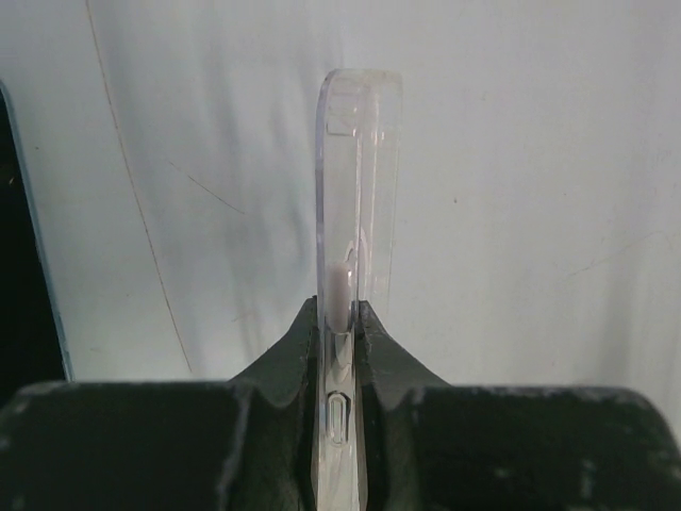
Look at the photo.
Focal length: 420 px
Query: So how far away from us is pixel x=134, y=118 in this picture?
Result: 13.9 cm
Query: How far does pixel x=142, y=23 sit from pixel x=552, y=64?
Result: 22.6 cm
Query: Depth of pixel x=142, y=23 from the viewer?
Result: 13.5 cm
Query: What's the range from the camera to pixel x=540, y=264?
Result: 28.1 cm
Query: Under 2 cm from the camera, pixel x=219, y=390? Return a boolean.
Result: False
